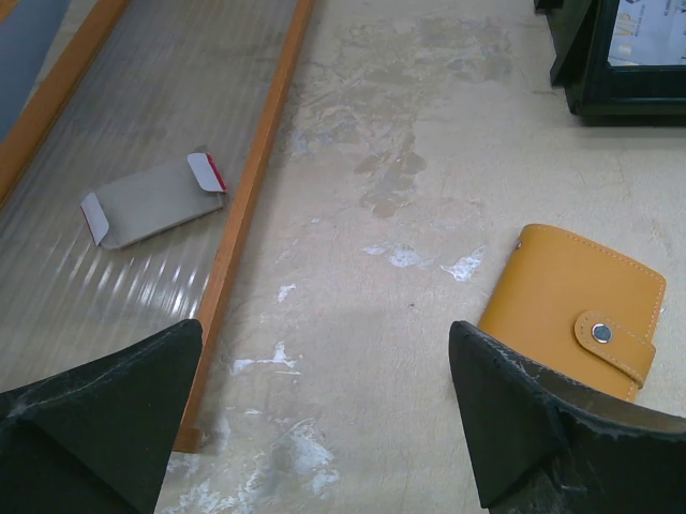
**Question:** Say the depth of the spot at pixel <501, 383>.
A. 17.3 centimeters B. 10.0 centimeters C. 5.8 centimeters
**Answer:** B

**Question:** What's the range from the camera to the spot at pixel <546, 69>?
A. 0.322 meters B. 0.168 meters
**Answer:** A

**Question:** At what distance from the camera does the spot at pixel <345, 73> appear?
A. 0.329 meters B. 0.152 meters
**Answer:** A

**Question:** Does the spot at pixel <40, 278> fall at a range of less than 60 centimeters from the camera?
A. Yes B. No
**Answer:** A

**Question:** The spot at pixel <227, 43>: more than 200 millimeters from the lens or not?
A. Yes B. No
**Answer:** A

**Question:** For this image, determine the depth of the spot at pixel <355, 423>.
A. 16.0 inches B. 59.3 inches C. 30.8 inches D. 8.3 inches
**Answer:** D

